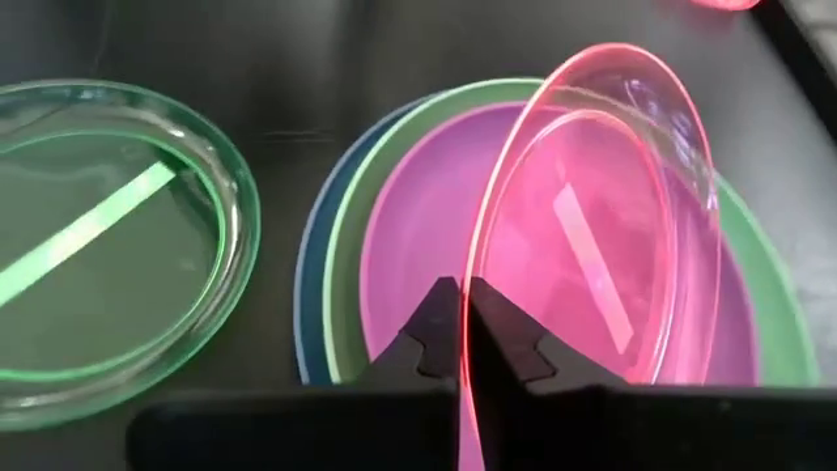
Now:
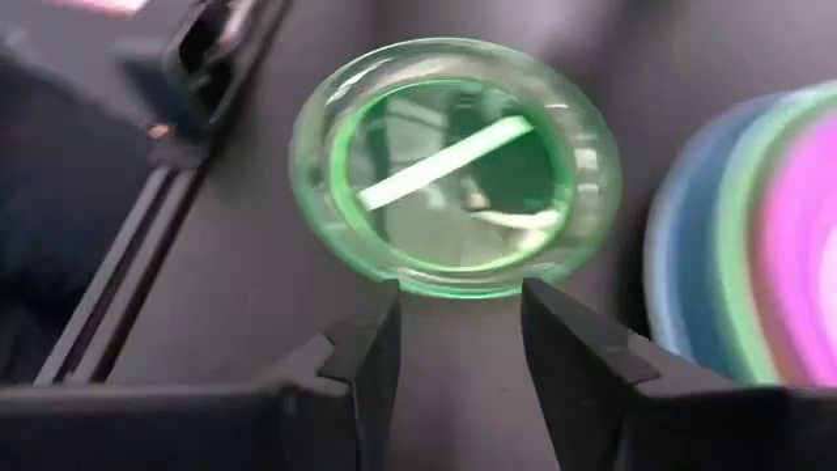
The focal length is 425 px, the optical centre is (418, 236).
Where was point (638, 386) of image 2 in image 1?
on the gripper
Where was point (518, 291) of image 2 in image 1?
[169, 374]
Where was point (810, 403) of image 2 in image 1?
on the gripper
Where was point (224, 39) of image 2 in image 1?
out of view
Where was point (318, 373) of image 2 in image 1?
on the gripper
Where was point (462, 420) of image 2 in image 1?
out of view
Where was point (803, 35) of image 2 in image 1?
[469, 22]
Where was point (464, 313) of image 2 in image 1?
[109, 417]
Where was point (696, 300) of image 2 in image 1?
[322, 353]
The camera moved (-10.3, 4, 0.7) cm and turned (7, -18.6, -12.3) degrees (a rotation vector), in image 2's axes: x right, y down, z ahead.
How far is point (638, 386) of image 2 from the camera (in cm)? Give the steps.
Same point in image 1: it moves with the camera, so can't triangulate
Depth ~ 6.0 cm
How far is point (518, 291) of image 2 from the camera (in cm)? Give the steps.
Same point in image 1: (169, 374)
Lens distortion: small
Without the rotation = (169, 374) rotated by (-7, 18.6, 12.3) degrees = (298, 373)
Parallax in x = 298 - 518 = -220 px
Pixels from centre = 298 - 418 = -120 px
Depth = (focal length * move right - pixels from centre * move ahead) / parallax = (425 * (-10.3) - (-120) * 0.7) / (-220) = (-4377.5 - (-84)) / (-220) = -4293.5 / (-220) = 19.5 cm
